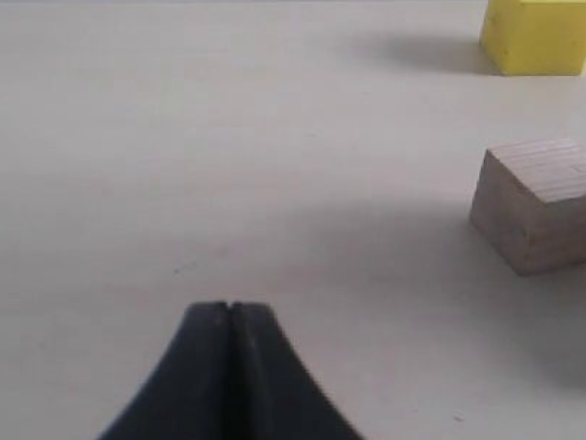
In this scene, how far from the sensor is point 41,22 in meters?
0.598

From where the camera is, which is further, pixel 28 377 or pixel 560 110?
pixel 560 110

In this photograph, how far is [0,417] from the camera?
30.4 centimetres

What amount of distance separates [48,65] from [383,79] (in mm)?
259

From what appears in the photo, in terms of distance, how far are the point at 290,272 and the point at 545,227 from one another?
0.128m

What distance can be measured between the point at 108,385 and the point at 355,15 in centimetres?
42.8

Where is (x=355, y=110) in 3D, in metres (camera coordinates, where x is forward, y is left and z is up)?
(0.511, -0.045, 0.078)

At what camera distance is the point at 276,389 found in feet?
0.294

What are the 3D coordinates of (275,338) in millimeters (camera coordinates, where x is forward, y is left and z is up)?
(104, 3, -17)

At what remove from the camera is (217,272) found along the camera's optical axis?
0.378m

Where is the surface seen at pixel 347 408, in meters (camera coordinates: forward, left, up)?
(0.321, -0.023, -0.080)

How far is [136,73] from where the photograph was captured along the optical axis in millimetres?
537

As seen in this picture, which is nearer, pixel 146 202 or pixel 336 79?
pixel 146 202

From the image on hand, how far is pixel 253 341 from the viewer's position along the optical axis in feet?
0.334

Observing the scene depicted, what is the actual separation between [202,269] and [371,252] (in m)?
0.093

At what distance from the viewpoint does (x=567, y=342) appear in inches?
14.14

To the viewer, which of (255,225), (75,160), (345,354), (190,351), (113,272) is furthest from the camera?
(75,160)

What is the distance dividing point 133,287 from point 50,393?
7.0cm

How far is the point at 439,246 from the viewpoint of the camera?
40.5 centimetres

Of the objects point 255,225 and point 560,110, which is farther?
point 560,110

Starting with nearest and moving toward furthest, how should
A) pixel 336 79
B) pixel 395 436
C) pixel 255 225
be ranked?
1. pixel 395 436
2. pixel 255 225
3. pixel 336 79

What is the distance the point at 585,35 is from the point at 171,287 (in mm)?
366

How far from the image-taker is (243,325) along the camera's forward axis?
10.7cm
